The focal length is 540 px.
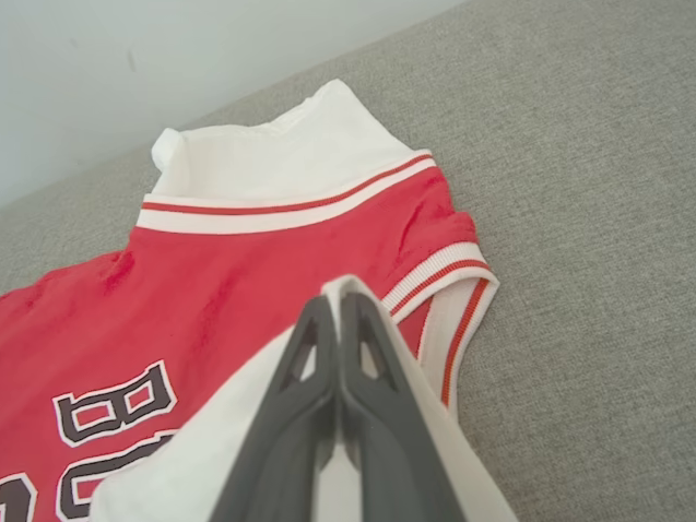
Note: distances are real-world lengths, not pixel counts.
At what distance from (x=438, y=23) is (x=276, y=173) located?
0.535 ft

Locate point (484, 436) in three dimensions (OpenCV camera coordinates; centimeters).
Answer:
(4.6, 5.8, 17.4)

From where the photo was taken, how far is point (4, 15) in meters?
0.46

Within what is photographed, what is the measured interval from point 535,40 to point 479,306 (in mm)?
176

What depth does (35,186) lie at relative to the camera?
57.5cm

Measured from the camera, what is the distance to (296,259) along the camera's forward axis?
0.783 feet

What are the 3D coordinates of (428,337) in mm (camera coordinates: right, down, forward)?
(28, 27, 186)

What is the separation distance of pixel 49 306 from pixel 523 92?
10.55 inches

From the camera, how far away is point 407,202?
0.23 m

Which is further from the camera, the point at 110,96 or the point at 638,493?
the point at 110,96

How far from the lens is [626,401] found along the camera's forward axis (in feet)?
0.54

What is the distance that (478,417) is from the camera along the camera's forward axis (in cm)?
17.8

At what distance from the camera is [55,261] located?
1.073 feet

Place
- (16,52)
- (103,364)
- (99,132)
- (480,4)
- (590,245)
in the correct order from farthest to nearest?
(99,132)
(16,52)
(480,4)
(103,364)
(590,245)

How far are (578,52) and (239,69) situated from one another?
331 mm

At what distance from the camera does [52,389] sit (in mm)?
250

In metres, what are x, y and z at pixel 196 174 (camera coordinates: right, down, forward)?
(-0.079, -0.045, 0.284)

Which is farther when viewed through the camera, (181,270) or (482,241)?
(181,270)

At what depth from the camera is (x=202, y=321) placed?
23.4 centimetres

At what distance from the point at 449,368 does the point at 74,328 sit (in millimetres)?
194

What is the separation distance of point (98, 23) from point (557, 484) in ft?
1.63

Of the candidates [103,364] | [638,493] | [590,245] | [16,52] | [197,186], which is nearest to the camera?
[638,493]
